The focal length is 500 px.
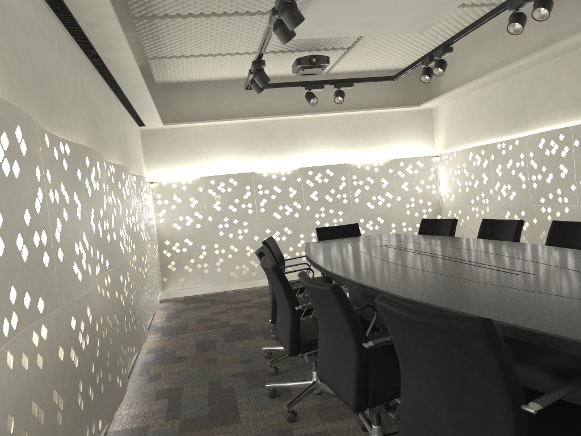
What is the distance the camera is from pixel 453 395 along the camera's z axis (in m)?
1.26

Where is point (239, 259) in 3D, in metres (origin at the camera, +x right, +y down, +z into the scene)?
(-0.62, 0.49, 6.03)

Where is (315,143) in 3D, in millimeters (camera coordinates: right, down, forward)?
(317, -937, 6321)

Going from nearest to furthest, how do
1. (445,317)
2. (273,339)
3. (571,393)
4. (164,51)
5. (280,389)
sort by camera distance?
1. (445,317)
2. (571,393)
3. (280,389)
4. (273,339)
5. (164,51)

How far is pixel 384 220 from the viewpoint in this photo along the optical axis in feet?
20.8

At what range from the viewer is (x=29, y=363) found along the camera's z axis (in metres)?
1.46

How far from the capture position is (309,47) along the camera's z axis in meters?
4.90

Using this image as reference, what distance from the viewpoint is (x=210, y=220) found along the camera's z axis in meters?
6.11

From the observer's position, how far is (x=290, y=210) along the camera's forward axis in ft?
20.6

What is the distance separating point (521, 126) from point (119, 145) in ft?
12.2

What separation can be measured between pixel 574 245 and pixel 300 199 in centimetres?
361

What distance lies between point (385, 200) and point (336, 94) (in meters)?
2.08

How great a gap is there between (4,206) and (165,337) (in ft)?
10.0

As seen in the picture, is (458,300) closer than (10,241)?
No

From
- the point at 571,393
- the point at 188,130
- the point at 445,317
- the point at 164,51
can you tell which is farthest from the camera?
the point at 188,130

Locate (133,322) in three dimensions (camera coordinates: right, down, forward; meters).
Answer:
(-1.07, 0.71, 3.43)

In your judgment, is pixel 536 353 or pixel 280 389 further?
pixel 280 389

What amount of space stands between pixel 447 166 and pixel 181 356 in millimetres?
4113

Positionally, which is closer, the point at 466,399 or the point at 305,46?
the point at 466,399

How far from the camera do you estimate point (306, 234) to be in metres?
6.18

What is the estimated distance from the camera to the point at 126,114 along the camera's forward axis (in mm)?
4737

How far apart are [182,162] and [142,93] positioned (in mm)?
1985

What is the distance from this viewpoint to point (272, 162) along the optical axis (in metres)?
6.23
